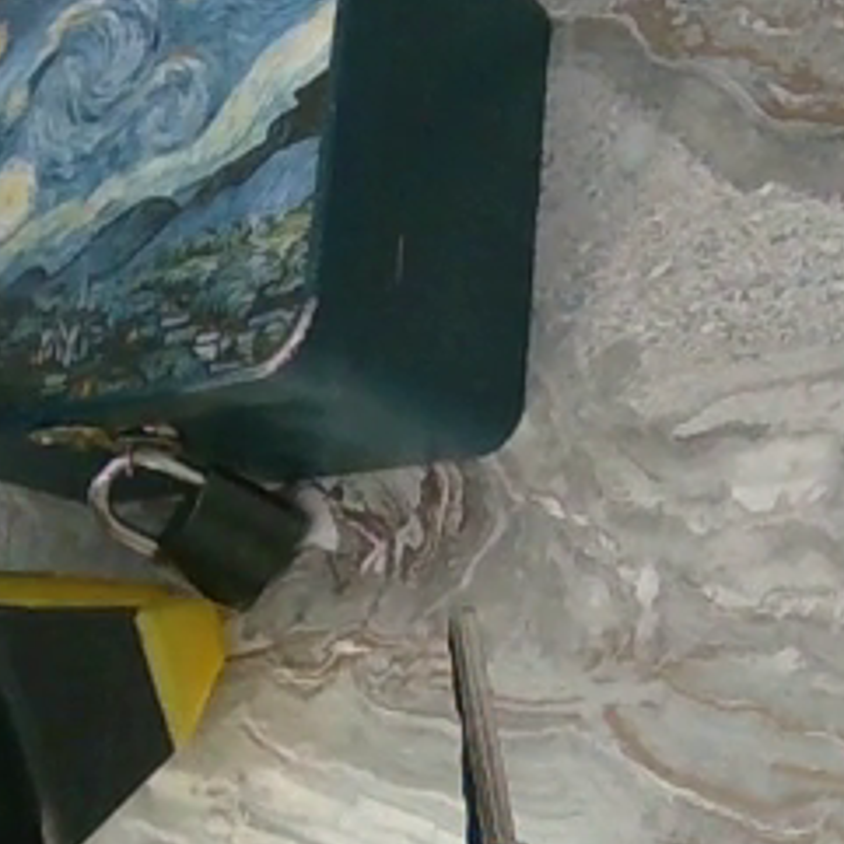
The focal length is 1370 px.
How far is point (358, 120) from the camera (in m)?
0.28
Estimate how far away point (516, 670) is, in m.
0.30
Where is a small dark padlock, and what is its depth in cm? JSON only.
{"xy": [229, 537], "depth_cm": 33.2}
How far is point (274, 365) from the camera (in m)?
0.27
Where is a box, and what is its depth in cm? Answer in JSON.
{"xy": [211, 201], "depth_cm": 29.1}
